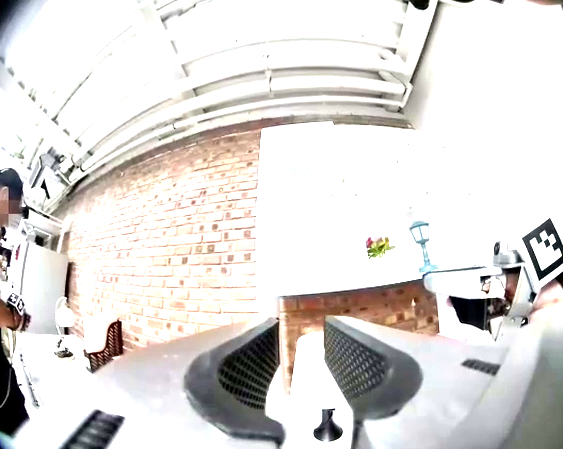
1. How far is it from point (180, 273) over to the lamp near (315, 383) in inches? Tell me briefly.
It's about 31.7 in.
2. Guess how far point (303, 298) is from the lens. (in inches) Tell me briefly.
25.7 in.
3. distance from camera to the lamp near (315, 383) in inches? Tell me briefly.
The camera is 11.6 in from the lamp near (315, 383).
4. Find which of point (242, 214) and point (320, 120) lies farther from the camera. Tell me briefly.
Point (320, 120) is more distant.
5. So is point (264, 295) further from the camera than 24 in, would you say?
nope
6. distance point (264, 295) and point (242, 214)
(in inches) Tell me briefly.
Just about 21.8 in.
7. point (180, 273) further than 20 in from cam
yep
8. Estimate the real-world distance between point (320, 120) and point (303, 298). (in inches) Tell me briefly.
Around 49.3 in, point to point.
